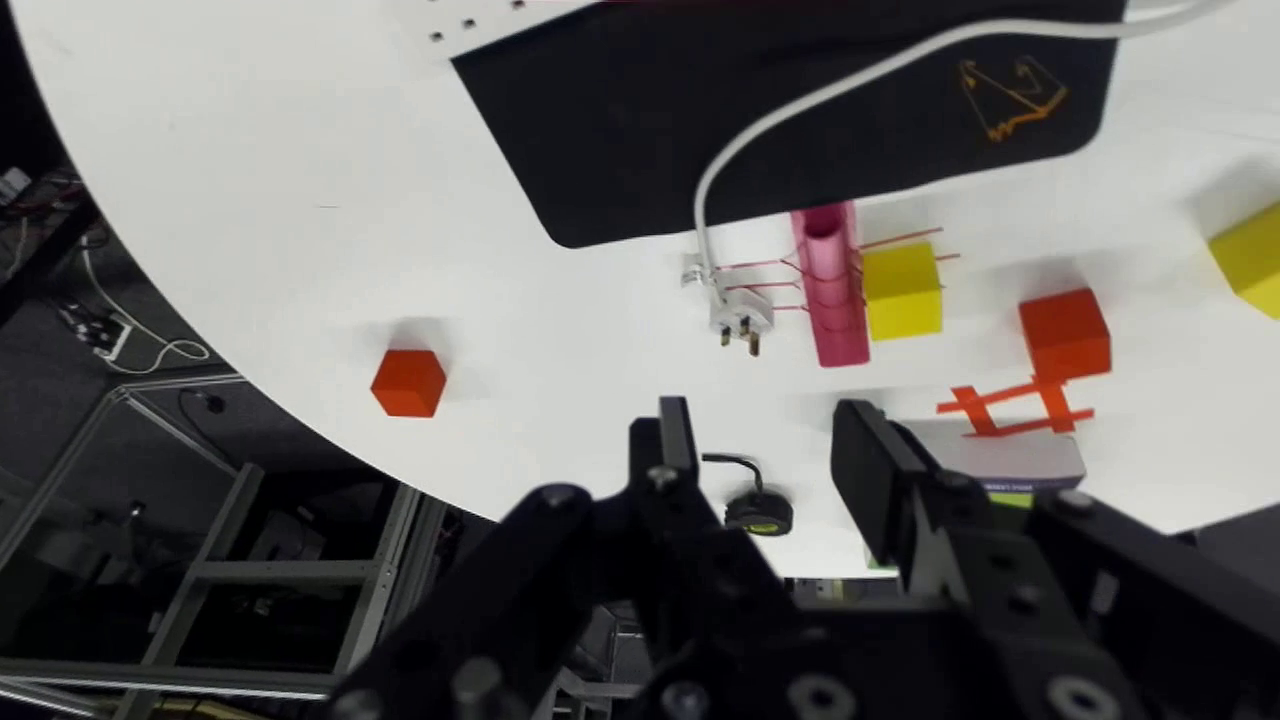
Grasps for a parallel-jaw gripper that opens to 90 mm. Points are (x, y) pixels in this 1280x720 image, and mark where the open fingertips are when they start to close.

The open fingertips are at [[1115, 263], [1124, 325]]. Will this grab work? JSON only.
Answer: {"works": false, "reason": "slips"}

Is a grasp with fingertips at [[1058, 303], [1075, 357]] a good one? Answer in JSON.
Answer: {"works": true}

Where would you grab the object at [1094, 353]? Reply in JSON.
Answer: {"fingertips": [[1009, 342], [1117, 320]]}

